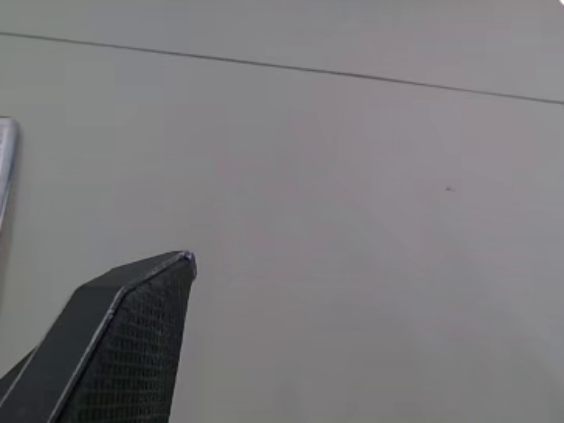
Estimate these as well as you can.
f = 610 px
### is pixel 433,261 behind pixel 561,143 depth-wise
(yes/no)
no

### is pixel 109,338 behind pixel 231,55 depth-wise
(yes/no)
no

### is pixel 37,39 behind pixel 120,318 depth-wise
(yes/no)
yes

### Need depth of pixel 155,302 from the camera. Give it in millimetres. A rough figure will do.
about 86 millimetres

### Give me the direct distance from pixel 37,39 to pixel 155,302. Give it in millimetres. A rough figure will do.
about 236 millimetres

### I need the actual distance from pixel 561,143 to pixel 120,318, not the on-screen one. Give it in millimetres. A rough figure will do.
about 319 millimetres

